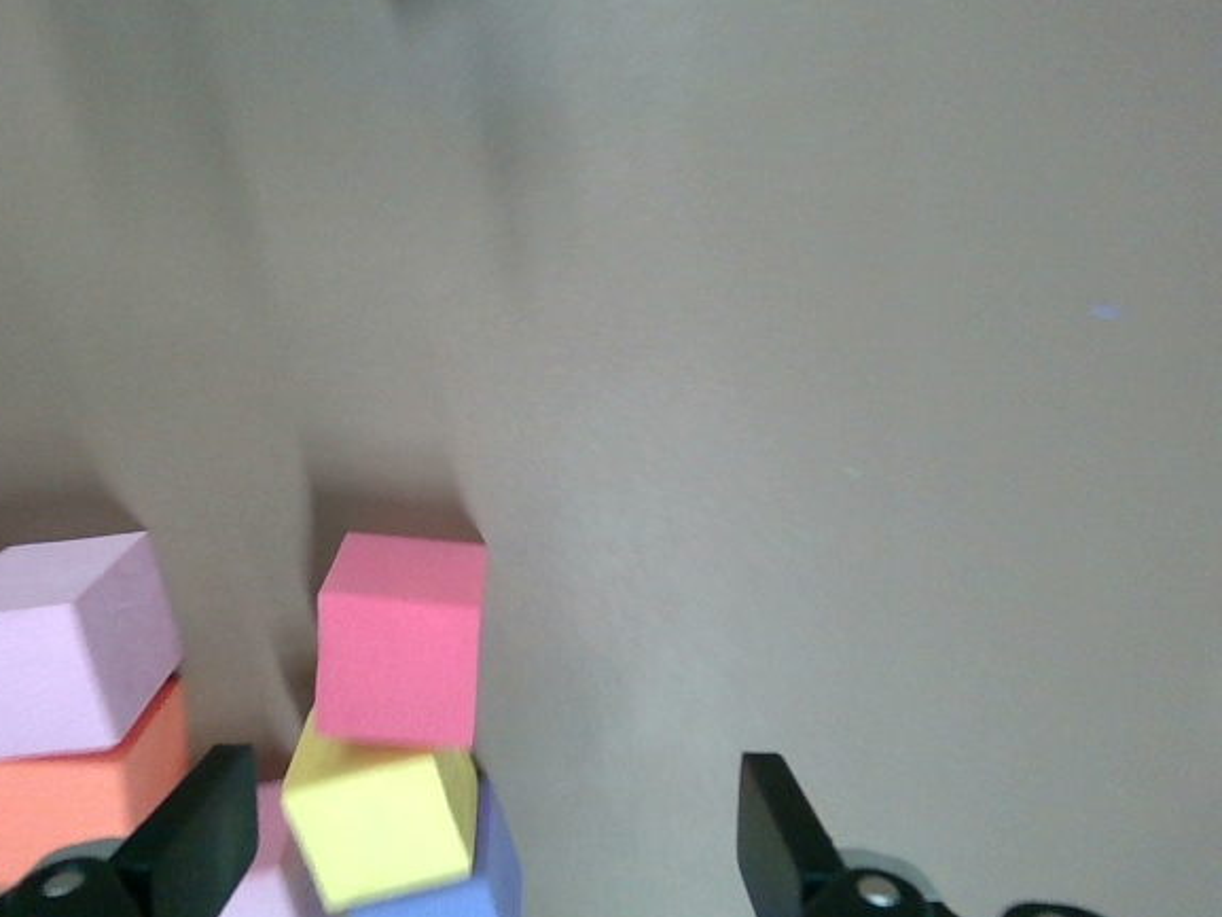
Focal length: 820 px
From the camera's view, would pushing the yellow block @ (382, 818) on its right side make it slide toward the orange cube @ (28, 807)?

Yes.

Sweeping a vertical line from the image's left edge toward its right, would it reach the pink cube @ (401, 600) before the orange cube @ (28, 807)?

No.

